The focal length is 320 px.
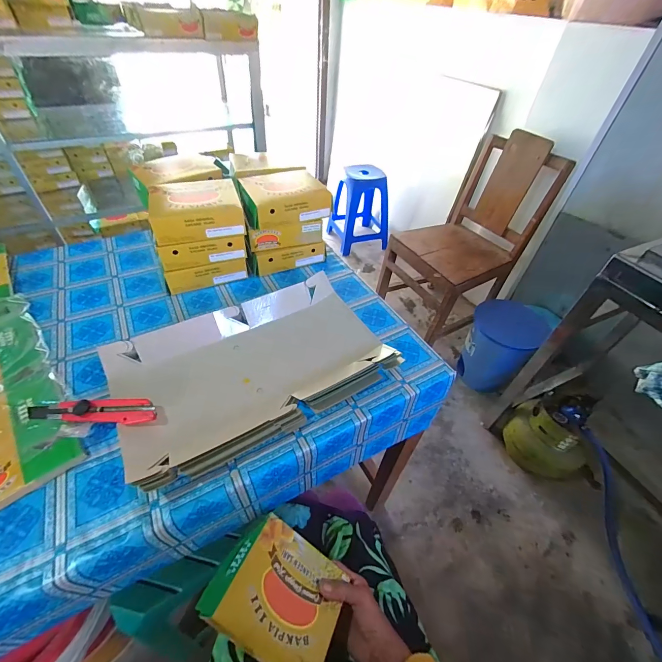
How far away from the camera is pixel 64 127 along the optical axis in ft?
3.633

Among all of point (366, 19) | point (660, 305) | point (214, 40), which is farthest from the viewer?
point (366, 19)

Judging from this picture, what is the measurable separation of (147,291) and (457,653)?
1.175 m

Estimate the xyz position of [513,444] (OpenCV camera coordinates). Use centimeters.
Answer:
(64.7, 40.2, 114.0)

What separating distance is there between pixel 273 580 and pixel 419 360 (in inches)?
14.85

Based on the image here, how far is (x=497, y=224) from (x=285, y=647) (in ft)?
5.006

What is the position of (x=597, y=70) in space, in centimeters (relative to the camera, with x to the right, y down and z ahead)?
(85.0, -83.0, 102.6)

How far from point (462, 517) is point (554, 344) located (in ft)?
2.013

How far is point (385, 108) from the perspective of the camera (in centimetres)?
195.0

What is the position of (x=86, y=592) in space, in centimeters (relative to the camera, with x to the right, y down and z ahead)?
(-27.8, 29.6, 36.5)

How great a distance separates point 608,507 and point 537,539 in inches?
10.42

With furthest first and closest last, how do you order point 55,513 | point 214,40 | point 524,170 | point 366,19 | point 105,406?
point 366,19 → point 524,170 → point 214,40 → point 105,406 → point 55,513

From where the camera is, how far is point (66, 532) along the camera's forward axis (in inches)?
14.03

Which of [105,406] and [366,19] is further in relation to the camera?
[366,19]

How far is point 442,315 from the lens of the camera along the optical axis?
132.7cm

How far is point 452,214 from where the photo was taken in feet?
5.308

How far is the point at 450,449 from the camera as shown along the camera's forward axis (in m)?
1.183

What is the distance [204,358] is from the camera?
1.717ft

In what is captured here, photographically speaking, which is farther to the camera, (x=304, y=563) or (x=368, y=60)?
(x=368, y=60)

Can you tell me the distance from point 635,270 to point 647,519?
82.6 cm

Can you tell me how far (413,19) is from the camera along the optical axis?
5.201 feet

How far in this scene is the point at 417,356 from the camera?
1.834 feet
